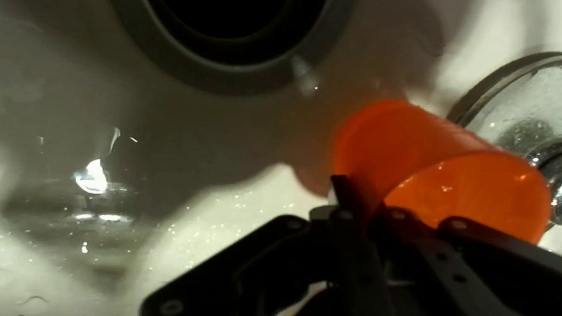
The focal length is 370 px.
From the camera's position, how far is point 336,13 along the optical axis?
175mm

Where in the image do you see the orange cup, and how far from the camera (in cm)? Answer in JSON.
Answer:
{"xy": [409, 140], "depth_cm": 14.6}

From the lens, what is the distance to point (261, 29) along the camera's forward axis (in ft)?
0.551

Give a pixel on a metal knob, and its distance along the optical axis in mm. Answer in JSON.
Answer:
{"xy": [554, 100], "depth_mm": 235}

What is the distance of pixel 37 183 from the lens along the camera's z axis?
0.166m

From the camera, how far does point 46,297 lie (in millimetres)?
176

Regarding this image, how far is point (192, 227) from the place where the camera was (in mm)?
203

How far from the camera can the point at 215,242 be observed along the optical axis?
212 millimetres

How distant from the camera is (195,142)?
0.182 meters

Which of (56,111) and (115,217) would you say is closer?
(56,111)

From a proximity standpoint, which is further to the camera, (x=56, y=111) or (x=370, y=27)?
(x=370, y=27)

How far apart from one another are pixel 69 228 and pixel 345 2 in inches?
6.76

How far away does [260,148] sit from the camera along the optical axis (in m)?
0.195

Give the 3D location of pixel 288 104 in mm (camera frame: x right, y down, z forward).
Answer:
(4, -28, 189)

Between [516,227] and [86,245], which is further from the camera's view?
[86,245]

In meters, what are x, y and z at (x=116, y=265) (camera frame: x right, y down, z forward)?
(-0.086, 0.057, 0.193)

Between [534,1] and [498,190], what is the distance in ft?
0.386

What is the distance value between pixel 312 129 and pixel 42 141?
0.127 m

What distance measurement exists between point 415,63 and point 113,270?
0.643 feet
